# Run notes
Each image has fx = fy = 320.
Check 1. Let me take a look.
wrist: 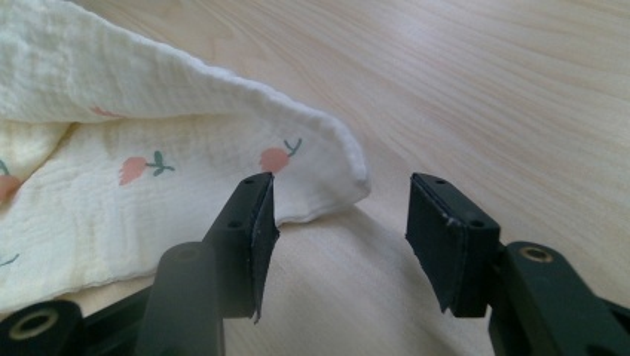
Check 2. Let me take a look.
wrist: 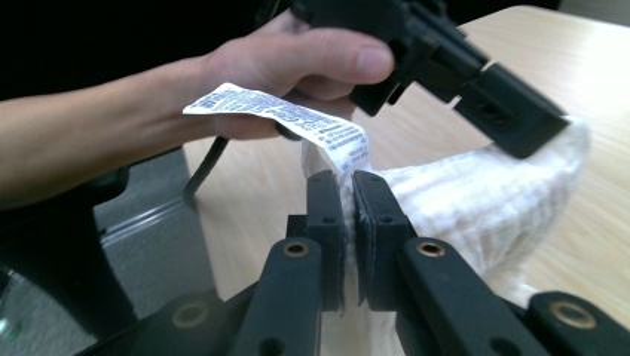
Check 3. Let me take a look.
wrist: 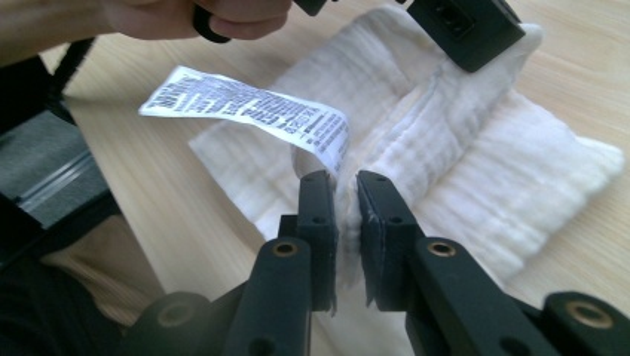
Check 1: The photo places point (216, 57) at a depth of 21 centimetres.
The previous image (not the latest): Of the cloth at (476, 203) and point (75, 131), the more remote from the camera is point (75, 131).
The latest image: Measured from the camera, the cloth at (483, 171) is 12 centimetres away.
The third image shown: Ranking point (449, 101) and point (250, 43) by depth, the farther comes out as point (250, 43).
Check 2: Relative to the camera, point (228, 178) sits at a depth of 35 centimetres.
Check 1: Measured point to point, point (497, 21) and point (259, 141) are 15 centimetres apart.
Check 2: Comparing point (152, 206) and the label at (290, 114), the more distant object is point (152, 206).
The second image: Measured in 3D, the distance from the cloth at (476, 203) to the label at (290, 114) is 7 centimetres.
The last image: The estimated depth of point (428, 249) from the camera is 7 centimetres.
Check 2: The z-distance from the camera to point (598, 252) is 22 centimetres.
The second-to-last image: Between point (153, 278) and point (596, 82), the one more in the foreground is point (596, 82).
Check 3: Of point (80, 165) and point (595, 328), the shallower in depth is point (595, 328).
